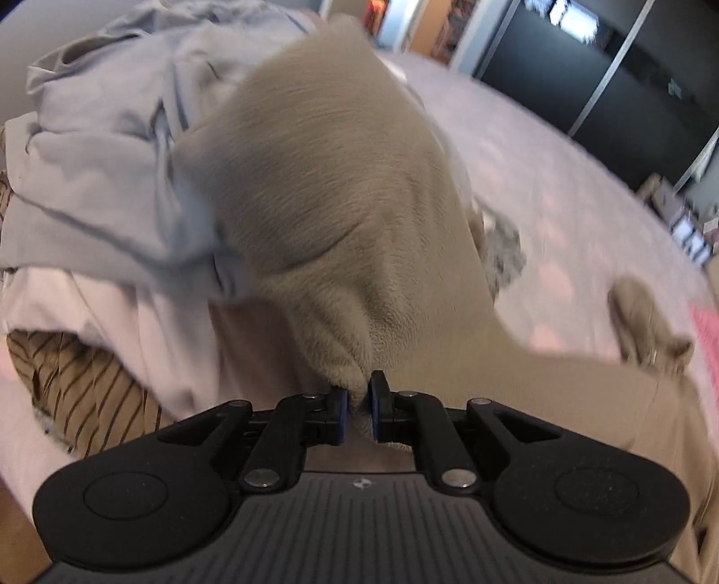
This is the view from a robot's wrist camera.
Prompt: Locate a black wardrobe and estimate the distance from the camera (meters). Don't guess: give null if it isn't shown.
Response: (584,67), 1.402 m

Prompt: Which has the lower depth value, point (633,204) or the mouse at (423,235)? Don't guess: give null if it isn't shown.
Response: null

